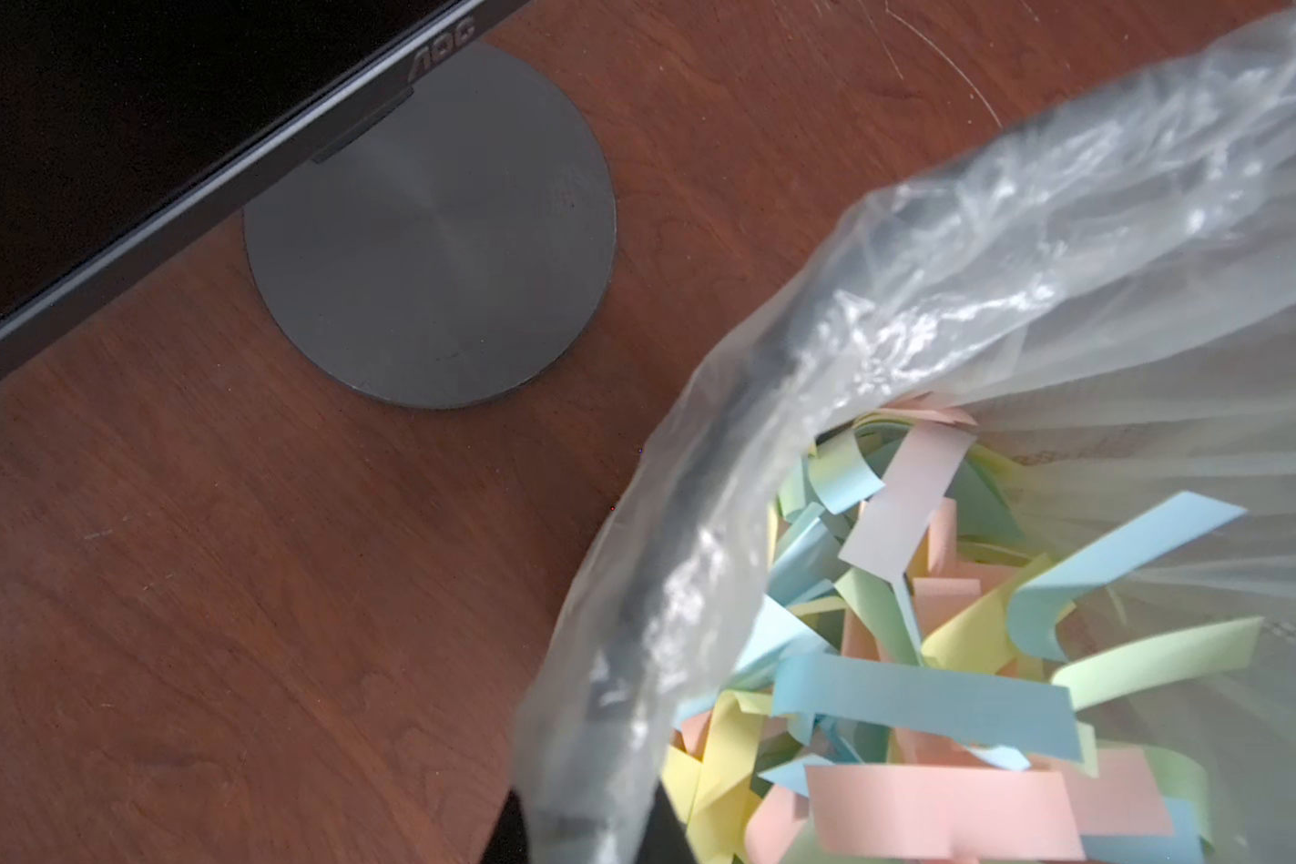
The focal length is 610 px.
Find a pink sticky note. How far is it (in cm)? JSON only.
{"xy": [886, 811], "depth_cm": 15.3}
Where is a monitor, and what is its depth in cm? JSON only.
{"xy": [42, 64], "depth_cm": 12.1}
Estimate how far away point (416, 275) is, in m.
0.32
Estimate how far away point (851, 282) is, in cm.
7.5
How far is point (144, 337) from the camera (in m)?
0.31
